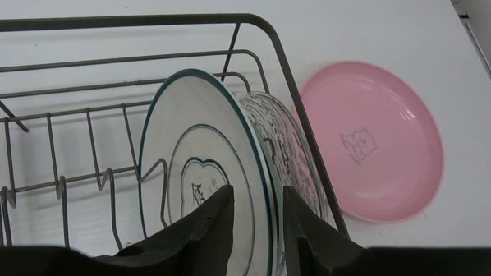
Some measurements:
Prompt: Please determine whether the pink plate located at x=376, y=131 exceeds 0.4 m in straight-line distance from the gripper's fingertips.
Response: no

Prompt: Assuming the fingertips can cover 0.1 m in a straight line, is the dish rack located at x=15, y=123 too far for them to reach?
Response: yes

